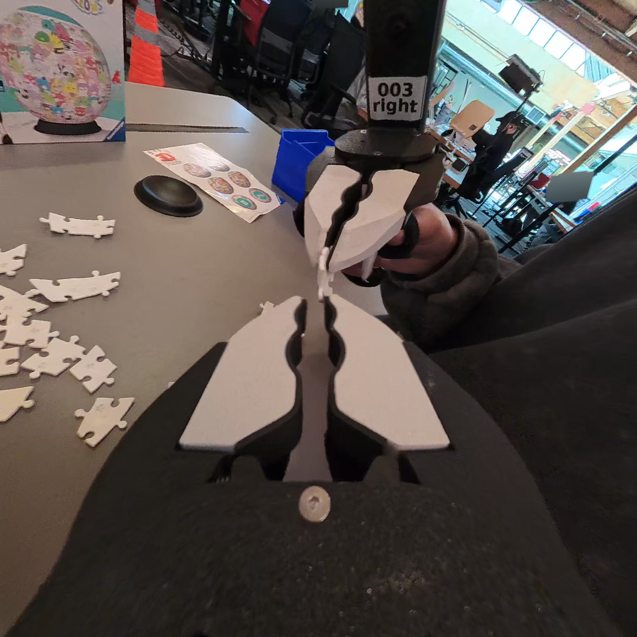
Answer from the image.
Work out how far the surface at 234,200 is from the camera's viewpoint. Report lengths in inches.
18.8 inches.
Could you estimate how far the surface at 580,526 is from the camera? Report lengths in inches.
6.6 inches.
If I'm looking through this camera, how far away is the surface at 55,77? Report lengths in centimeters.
32.5 centimeters.
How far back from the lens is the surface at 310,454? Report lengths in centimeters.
26.6 centimeters.
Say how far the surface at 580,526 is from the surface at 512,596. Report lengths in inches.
8.2 inches.
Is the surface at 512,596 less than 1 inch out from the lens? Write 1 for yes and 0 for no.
0
